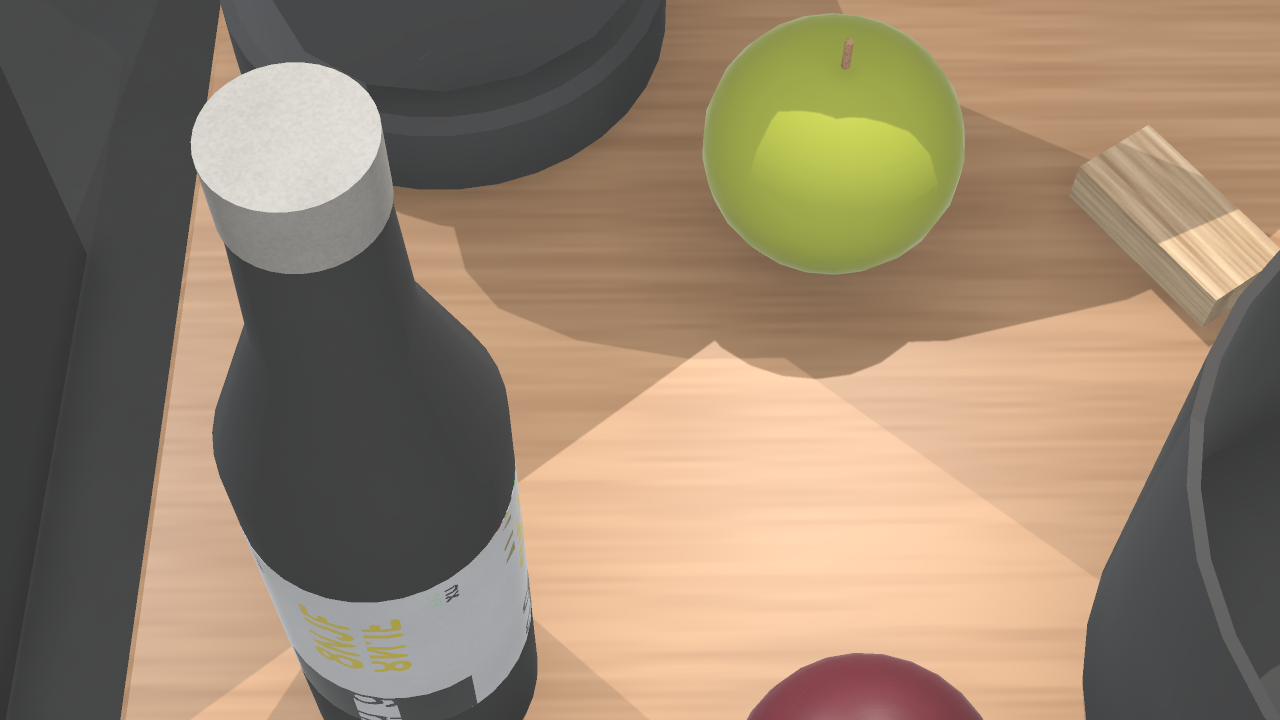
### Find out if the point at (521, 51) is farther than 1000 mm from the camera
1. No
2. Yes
1. No

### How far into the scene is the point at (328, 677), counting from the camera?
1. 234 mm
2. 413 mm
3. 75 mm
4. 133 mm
2. 413 mm

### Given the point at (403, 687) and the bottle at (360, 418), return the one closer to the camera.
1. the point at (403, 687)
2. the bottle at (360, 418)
2. the bottle at (360, 418)

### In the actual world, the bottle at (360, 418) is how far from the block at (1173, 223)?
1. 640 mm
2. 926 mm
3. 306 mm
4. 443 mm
3. 306 mm

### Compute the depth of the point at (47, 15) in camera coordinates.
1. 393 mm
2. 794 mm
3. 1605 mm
3. 1605 mm

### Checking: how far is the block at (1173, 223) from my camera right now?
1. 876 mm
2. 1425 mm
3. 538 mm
3. 538 mm

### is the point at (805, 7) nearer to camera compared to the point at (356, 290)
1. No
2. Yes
1. No

